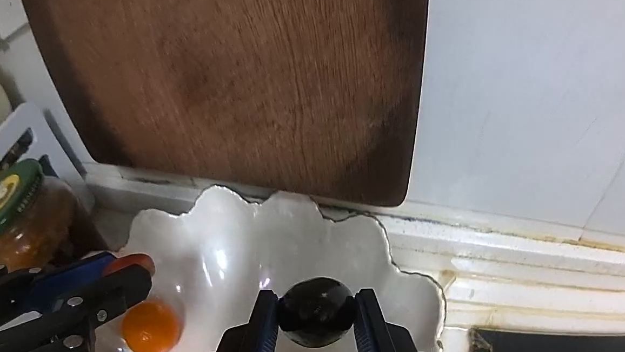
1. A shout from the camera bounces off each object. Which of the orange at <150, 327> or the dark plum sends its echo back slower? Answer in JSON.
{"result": "the orange"}
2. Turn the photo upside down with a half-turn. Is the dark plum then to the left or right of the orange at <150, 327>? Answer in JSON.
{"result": "left"}
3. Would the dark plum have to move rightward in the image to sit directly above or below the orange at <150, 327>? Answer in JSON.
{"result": "no"}
